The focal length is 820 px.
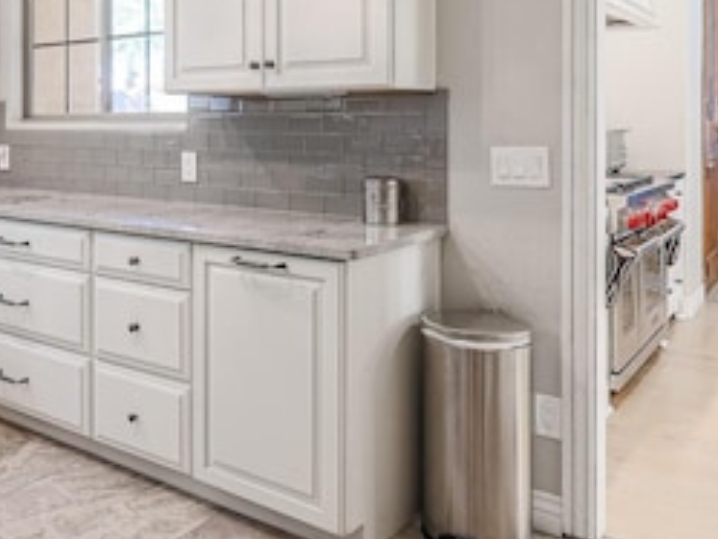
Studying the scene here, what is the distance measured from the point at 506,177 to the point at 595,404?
2.35 ft

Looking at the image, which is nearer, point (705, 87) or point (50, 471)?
point (50, 471)

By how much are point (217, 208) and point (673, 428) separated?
2036mm

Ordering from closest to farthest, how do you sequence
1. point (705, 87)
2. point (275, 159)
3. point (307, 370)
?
1. point (307, 370)
2. point (275, 159)
3. point (705, 87)

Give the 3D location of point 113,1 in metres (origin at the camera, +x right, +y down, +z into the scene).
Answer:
(-1.16, -1.27, 3.64)

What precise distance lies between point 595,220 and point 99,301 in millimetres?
1619

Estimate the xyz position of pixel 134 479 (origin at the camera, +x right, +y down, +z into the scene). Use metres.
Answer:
(-0.80, 0.73, 2.91)

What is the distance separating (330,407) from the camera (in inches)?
97.0

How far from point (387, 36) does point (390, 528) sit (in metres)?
1.49

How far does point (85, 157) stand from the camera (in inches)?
146

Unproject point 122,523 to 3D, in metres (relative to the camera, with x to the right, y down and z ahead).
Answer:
(-0.75, 0.79, 2.61)

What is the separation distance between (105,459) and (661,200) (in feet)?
10.4

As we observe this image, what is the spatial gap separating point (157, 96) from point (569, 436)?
209 centimetres

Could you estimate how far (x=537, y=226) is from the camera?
9.03ft

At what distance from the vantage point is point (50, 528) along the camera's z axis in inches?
99.0

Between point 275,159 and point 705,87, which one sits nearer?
point 275,159

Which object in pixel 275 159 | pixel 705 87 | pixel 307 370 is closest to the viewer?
pixel 307 370

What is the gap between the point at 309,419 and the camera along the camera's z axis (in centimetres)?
250

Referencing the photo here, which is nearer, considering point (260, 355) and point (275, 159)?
point (260, 355)

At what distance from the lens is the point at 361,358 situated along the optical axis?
247 centimetres

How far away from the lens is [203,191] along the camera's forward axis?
3379mm

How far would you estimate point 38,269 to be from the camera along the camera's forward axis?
2.99m

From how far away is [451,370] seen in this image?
2618mm
